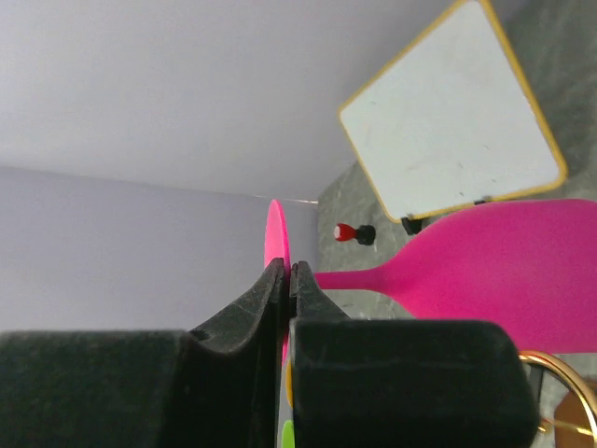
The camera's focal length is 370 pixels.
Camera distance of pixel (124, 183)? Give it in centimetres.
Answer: Roughly 88.3 centimetres
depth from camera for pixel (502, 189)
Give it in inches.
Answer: Roughly 16.3 inches
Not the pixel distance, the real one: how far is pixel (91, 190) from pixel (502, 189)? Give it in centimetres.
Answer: Roughly 84.6 centimetres
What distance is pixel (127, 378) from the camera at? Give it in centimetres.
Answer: Roughly 3.7 centimetres
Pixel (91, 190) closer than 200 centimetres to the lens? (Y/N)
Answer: Y
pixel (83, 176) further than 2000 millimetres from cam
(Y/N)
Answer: N
